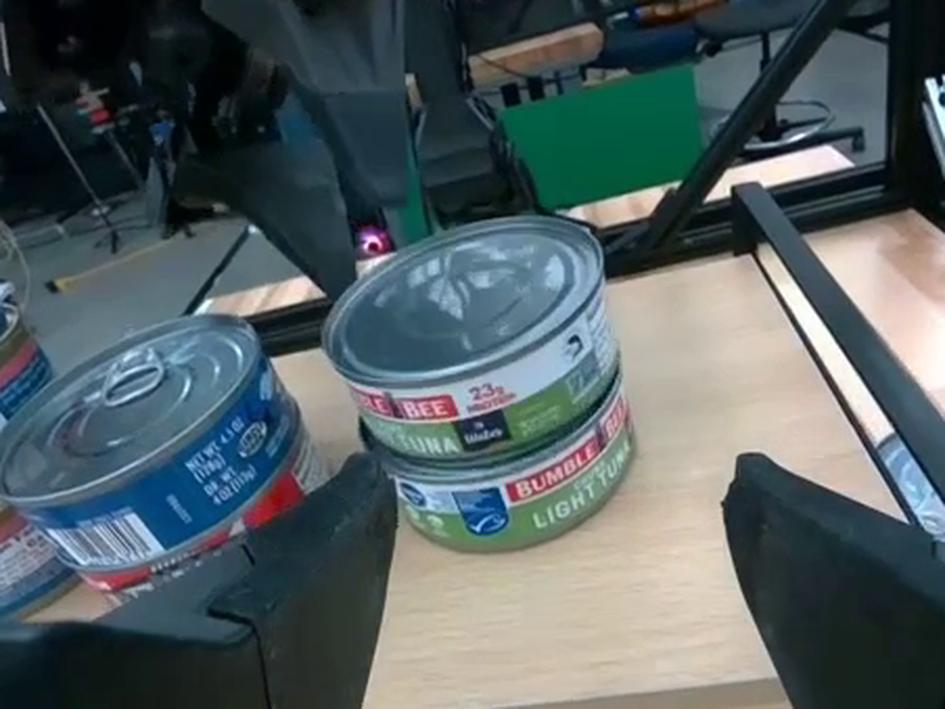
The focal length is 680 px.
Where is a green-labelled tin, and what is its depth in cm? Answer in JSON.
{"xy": [469, 341], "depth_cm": 17.7}
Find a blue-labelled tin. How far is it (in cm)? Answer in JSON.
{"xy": [147, 446], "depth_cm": 18.1}
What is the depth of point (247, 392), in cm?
19.8
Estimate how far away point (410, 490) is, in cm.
19.4
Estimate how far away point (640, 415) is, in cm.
23.6
